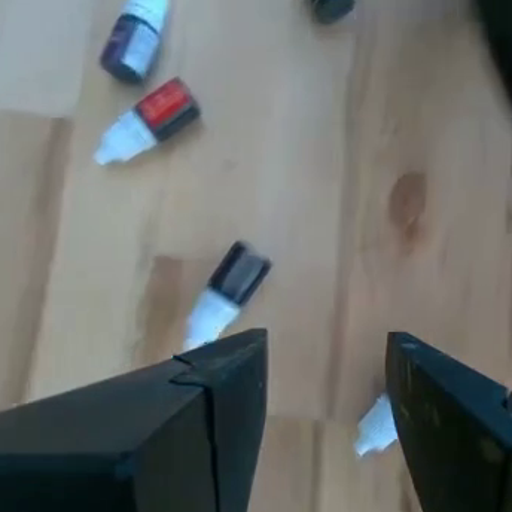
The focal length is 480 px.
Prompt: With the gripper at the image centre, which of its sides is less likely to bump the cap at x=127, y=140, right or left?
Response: Right.

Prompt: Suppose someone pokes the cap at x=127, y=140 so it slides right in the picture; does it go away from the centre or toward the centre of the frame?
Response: Toward the centre.

